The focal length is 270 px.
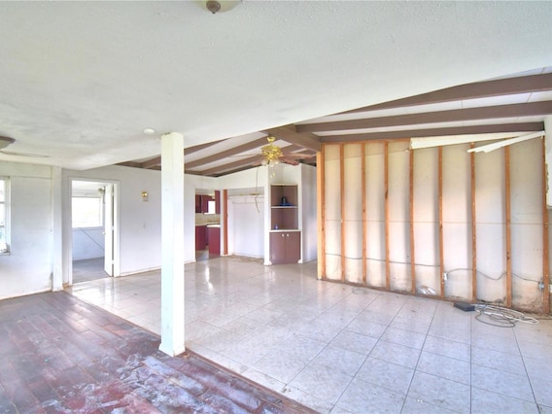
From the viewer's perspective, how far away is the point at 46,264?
488cm

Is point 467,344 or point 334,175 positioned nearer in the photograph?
point 467,344

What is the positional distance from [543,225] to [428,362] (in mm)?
2773

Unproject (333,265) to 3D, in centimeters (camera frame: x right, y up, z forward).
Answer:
(118, -121, 549)

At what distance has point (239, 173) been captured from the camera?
8120 mm

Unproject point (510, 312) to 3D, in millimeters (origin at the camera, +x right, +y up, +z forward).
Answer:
(3294, -1482, 3802)

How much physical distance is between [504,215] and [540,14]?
389 centimetres

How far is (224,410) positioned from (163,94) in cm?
230

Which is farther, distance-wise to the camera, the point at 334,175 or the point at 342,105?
the point at 334,175

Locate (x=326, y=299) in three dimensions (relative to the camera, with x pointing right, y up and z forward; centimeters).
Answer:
(81, -152, 437)

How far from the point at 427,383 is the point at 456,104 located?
3.04 meters

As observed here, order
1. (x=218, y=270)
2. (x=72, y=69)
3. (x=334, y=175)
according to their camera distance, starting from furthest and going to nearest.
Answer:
(x=218, y=270), (x=334, y=175), (x=72, y=69)

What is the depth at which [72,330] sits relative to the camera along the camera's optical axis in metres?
3.23

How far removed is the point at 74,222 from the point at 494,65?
10159 millimetres

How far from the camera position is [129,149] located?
135 inches

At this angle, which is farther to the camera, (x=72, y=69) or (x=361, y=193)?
(x=361, y=193)

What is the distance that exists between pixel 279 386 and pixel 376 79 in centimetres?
241

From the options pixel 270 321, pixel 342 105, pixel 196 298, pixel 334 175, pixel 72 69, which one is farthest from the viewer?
pixel 334 175

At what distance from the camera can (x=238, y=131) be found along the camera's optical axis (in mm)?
2745

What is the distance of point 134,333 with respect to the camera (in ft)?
10.3

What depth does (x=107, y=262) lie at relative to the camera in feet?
20.2

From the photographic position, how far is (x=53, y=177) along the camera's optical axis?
4.91m

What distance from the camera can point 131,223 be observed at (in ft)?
19.9
